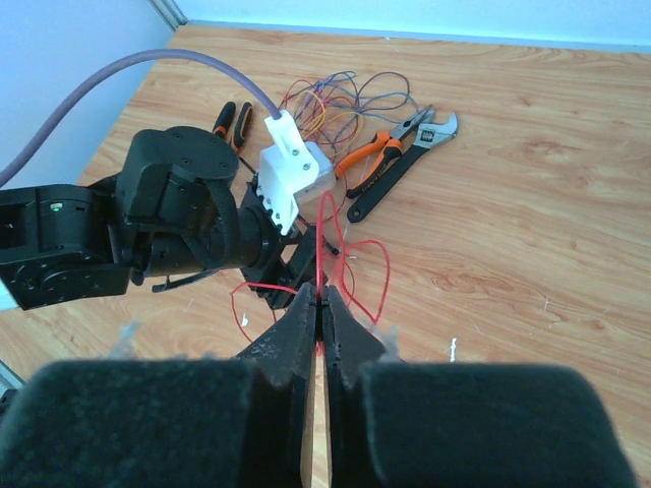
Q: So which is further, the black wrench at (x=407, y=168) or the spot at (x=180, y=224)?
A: The black wrench at (x=407, y=168).
